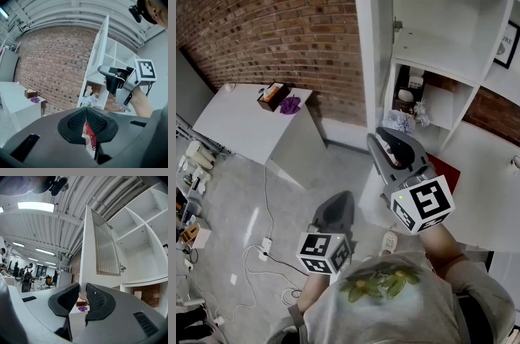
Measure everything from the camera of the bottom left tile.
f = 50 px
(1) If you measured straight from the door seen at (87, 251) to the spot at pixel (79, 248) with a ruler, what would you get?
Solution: 2.10 m.
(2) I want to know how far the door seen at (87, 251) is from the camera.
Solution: 0.14 m.
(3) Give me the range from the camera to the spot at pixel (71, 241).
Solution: 2.23 m.
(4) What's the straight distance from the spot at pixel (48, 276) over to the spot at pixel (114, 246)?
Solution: 4.87 m.
